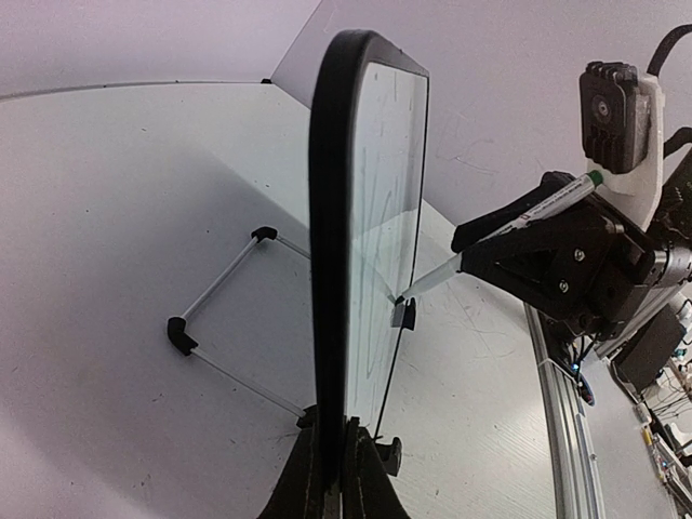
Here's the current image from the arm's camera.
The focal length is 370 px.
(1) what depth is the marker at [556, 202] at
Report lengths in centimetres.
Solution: 17.0
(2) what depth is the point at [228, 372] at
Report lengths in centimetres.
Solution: 21.7
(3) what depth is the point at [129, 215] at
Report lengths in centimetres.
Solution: 25.7
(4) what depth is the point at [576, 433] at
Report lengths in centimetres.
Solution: 39.8
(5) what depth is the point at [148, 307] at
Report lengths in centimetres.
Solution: 21.4
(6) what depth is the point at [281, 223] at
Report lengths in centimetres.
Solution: 37.5
